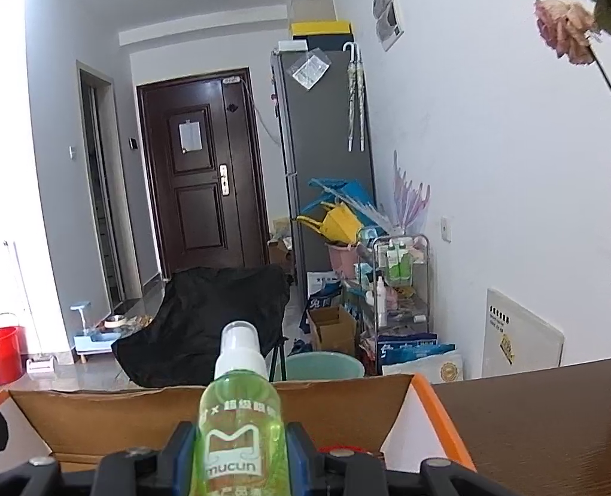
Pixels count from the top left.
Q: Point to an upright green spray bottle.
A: column 239, row 463
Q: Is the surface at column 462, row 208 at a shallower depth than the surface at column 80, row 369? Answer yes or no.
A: Yes.
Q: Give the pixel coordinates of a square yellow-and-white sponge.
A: I can't tell, because I don't see any square yellow-and-white sponge.
